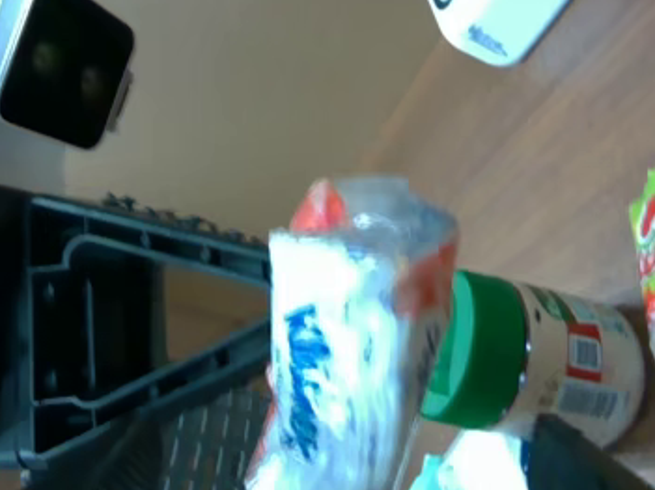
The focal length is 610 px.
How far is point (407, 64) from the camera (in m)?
0.690
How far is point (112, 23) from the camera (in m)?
0.183
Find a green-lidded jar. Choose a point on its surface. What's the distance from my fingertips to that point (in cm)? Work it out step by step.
Where the fingertips would meet: pixel (341, 439), depth ≈ 9.5 cm
Green-lidded jar: pixel (542, 353), depth ≈ 23.4 cm
Ahead = object depth − fingertip depth = 23.4 − 9.5 = 13.9 cm
Right of the fingertips ≈ 7.7 cm
Down from the fingertips ≈ 1.8 cm
Total distance = √(ahead² + right² + down²) = √(13.9² + 7.7² + 1.8²) = 16.0 cm
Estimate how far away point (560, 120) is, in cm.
37.3
